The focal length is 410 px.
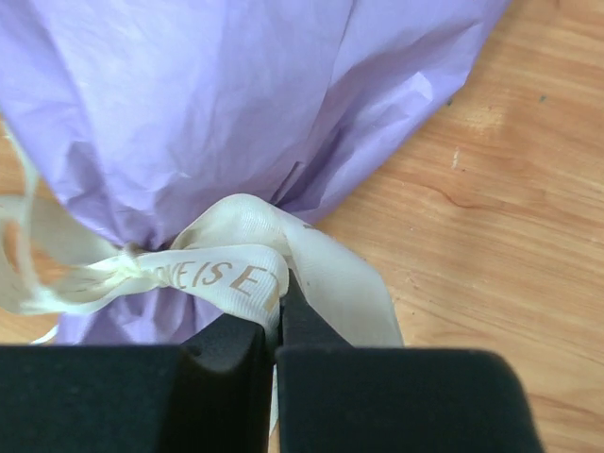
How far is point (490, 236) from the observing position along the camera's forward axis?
20.8 centimetres

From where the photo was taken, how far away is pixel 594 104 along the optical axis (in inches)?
7.96

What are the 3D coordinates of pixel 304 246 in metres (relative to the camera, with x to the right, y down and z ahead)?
(0.001, 0.007, 0.139)

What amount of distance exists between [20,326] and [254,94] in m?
0.205

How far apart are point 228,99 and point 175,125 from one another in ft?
0.065

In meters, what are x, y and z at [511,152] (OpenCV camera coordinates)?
(0.106, -0.038, 0.206)

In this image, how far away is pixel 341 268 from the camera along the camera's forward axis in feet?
0.457

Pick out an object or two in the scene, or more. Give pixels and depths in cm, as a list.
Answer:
- cream ribbon (220, 269): 12.7 cm

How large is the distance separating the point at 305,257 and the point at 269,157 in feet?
0.133

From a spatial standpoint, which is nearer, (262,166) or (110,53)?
(110,53)

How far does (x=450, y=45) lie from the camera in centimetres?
16.9

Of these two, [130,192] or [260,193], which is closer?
[130,192]

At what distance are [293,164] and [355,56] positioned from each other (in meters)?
0.046

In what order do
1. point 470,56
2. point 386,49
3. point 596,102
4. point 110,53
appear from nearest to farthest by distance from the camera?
point 110,53
point 386,49
point 470,56
point 596,102

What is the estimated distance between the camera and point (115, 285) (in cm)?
17.1

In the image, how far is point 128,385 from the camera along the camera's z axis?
1.23 inches

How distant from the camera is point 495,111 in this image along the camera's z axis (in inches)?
8.12

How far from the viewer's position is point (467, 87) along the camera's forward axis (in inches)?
8.14
